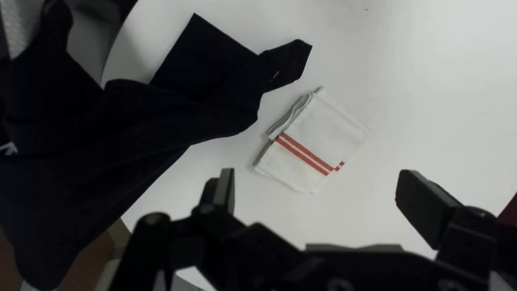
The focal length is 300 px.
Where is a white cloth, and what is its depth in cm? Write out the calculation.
Position in the image: (316, 136)
Opposite edges: (276, 179), (341, 108)
Apparent size = √((341 − 276)² + (179 − 108)²) = 96 px
Physical size ≈ 18.5 cm
Distance from the camera = focal length × physical size ÷ apparent size = 300 × 18.5 ÷ 96 = 57.8 cm
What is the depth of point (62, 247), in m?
0.247
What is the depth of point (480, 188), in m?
0.634
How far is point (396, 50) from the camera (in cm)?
48.9
